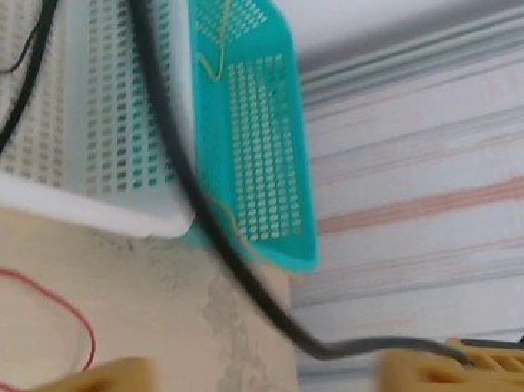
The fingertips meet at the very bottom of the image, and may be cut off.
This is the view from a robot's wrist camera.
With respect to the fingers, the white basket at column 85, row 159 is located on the left.
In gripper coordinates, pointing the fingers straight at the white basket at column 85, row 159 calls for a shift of 15.0 cm to the left and 12.6 cm down.
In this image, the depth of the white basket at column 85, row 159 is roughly 47.6 cm.
